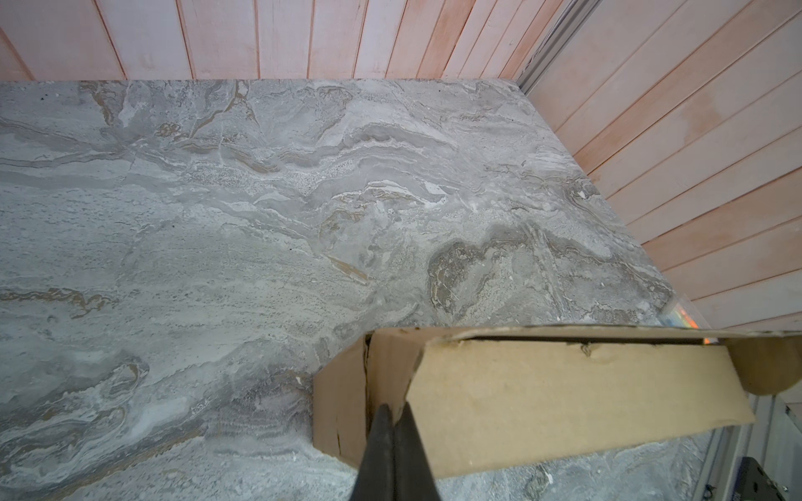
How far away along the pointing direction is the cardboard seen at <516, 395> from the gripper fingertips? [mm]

about 27 millimetres

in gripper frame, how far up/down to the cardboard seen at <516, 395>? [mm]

23 millimetres down

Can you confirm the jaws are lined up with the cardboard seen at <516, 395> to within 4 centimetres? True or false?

false

